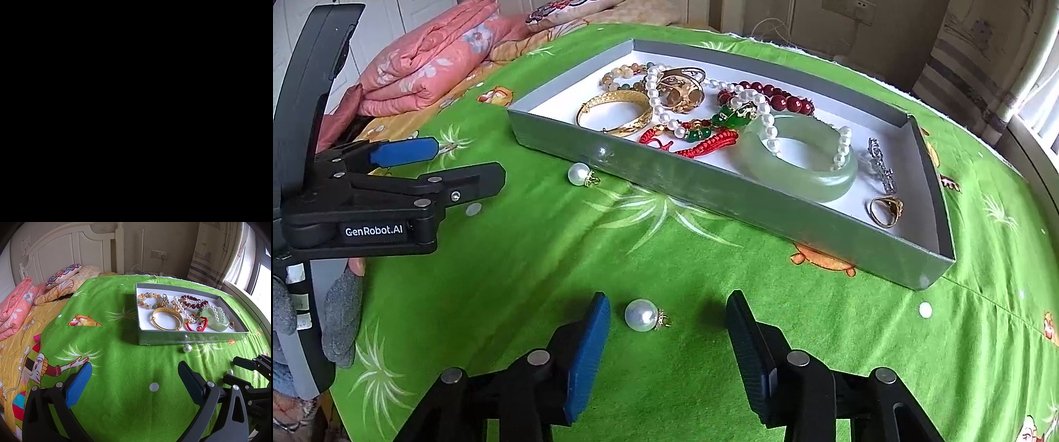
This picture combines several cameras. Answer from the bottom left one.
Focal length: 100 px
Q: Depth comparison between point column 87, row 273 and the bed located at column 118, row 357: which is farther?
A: Point column 87, row 273.
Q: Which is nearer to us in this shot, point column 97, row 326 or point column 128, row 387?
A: Point column 128, row 387.
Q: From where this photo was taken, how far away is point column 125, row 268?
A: Roughly 89.3 cm.
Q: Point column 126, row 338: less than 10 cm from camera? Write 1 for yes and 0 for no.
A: 0
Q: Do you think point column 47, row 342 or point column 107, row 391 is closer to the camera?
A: Point column 107, row 391.
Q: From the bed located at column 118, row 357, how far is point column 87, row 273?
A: Roughly 84.2 cm.
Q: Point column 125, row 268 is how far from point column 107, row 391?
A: Roughly 107.0 cm.
